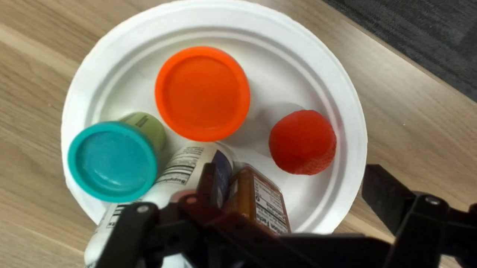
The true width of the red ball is 0.04 metres.
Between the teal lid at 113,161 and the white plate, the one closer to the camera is the teal lid.
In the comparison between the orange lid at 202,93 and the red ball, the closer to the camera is the orange lid.
